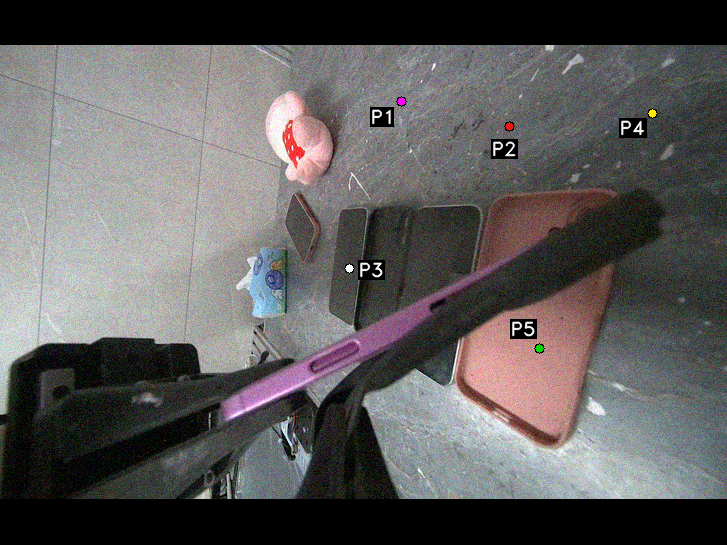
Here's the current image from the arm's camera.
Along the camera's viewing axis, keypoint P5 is 169 mm out.
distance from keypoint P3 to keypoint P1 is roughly 201 mm
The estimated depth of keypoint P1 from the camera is 300 mm.
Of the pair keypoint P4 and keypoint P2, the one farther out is keypoint P2.
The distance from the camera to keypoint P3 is 353 mm.
